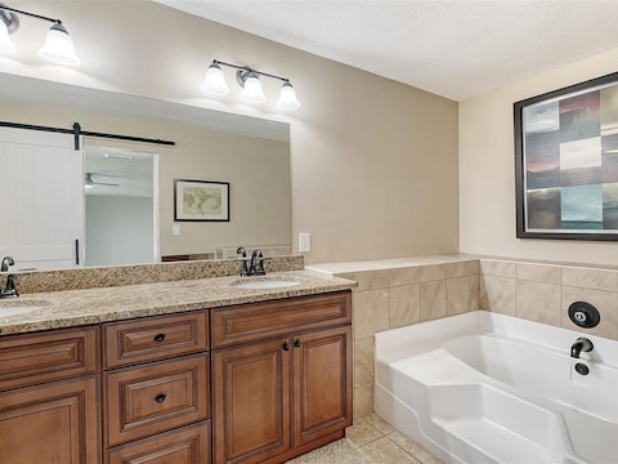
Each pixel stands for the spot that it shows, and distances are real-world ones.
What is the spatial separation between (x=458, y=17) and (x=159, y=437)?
2.54 meters

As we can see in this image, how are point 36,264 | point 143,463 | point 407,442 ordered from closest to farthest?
point 143,463, point 36,264, point 407,442

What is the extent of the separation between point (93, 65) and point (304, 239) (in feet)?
4.87

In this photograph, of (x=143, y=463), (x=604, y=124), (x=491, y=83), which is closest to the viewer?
(x=143, y=463)

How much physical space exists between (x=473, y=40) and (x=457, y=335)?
2043 millimetres

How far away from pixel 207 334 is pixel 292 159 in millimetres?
1278

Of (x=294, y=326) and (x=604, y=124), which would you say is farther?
(x=604, y=124)

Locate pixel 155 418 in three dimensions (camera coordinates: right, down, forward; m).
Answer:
(-0.60, 0.72, 1.32)

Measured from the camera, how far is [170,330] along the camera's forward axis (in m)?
1.34

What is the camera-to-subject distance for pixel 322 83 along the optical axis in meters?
2.36

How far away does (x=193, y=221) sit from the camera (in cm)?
196

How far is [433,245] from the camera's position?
298 cm

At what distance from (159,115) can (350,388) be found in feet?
5.97

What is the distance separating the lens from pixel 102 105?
172cm

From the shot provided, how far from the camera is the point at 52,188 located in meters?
1.61

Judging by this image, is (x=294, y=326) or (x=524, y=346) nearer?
(x=294, y=326)

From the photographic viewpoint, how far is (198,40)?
6.39 feet

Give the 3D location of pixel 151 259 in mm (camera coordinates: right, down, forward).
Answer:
(-845, 149, 1824)

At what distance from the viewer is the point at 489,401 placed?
176 cm

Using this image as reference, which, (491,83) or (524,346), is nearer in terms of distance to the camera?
(524,346)

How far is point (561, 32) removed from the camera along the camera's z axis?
203 centimetres

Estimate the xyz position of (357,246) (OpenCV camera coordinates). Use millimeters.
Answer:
(368, 112, 2538)

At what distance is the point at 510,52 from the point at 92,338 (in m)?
2.88
